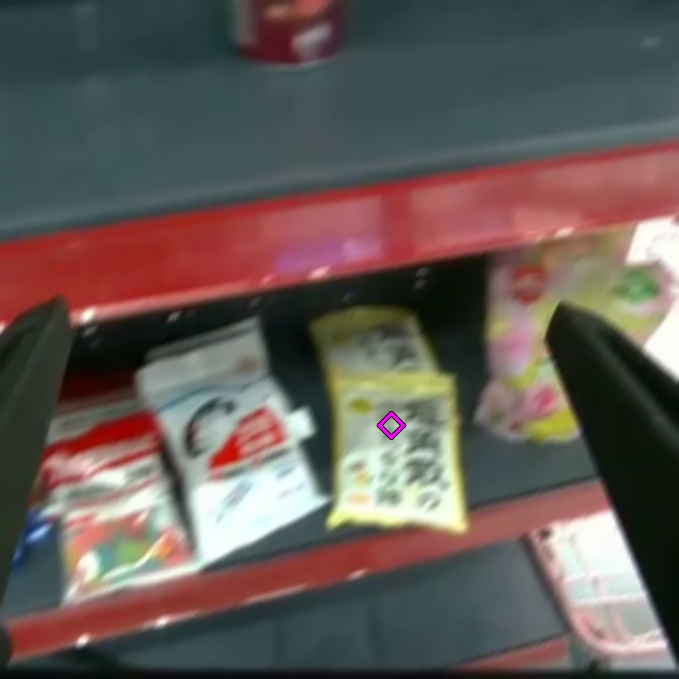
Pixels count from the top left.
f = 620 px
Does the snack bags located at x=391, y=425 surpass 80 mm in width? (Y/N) Y
